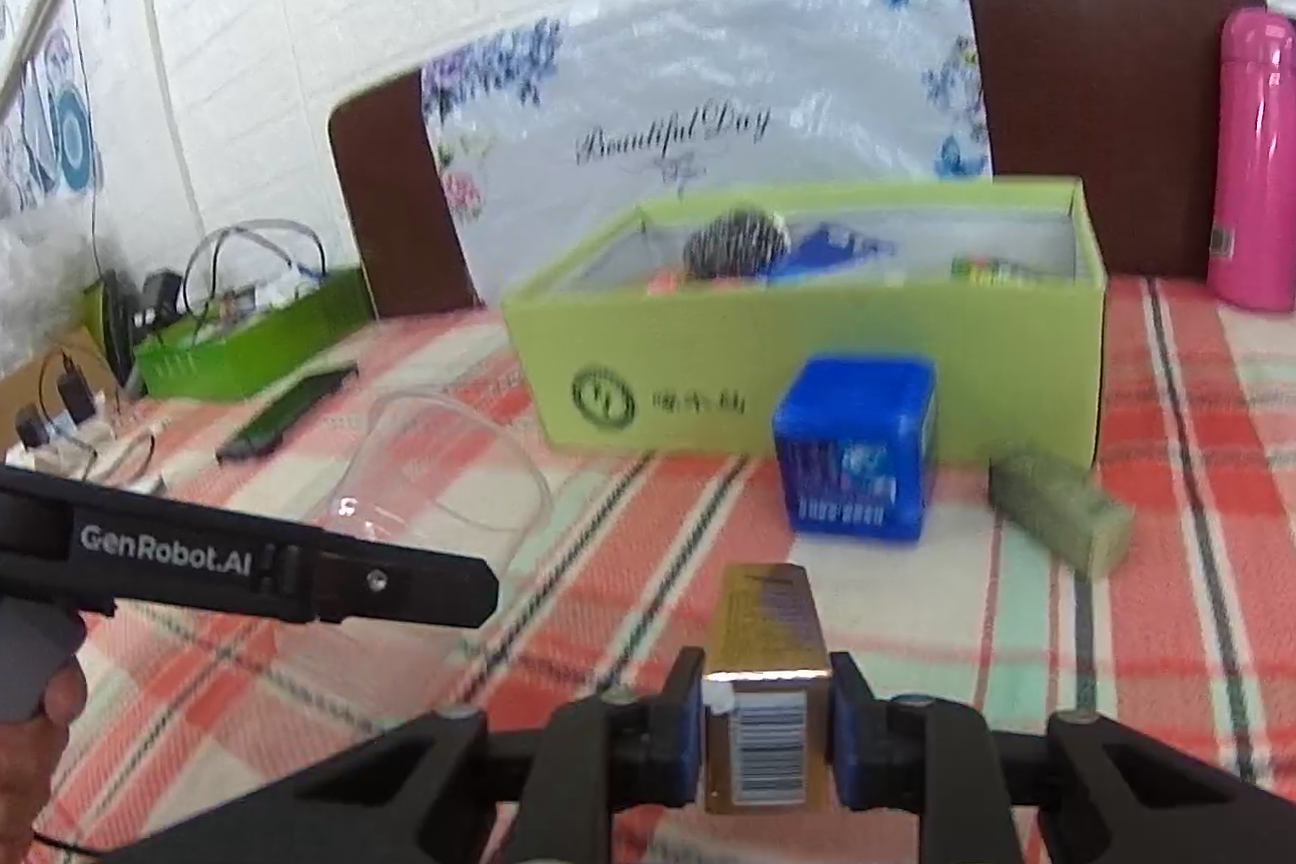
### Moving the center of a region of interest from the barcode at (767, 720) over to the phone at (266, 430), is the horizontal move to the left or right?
left

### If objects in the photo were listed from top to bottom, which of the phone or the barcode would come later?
the barcode

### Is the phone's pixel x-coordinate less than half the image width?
yes

